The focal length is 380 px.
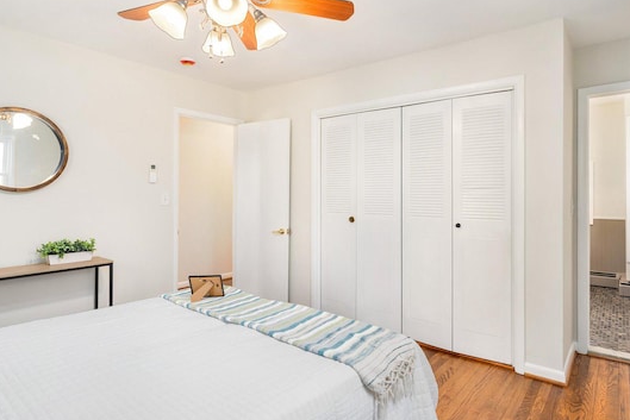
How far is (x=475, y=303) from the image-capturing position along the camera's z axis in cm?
279

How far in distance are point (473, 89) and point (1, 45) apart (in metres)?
3.39

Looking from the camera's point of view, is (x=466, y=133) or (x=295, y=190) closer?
(x=466, y=133)

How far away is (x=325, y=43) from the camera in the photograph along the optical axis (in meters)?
2.91

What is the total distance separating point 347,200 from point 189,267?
2785mm

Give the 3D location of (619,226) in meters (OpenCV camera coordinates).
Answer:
(4.18, 0.23, 4.92)

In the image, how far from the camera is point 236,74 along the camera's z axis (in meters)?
3.71

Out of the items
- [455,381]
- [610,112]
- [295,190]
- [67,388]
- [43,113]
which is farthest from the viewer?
[610,112]

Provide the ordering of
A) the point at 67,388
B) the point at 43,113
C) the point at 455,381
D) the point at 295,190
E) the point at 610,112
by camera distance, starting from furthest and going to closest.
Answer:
the point at 610,112 → the point at 295,190 → the point at 43,113 → the point at 455,381 → the point at 67,388

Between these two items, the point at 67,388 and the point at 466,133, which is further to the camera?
the point at 466,133

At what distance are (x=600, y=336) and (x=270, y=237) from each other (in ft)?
10.7

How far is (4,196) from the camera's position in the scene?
2808mm

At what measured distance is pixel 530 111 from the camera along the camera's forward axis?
99.4 inches

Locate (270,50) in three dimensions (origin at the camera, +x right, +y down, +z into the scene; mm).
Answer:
(-352, -1300, 3088)

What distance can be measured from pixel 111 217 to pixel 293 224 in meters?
1.65

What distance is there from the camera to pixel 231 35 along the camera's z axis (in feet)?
9.25

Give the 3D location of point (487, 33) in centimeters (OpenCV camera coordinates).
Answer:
(127, -129, 268)

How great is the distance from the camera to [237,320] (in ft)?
6.15

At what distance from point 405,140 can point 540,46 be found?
45.0 inches

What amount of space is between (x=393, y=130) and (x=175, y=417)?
270 cm

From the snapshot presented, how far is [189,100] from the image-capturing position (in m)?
3.84

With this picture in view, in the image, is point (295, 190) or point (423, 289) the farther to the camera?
point (295, 190)

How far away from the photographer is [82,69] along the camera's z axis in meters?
3.13
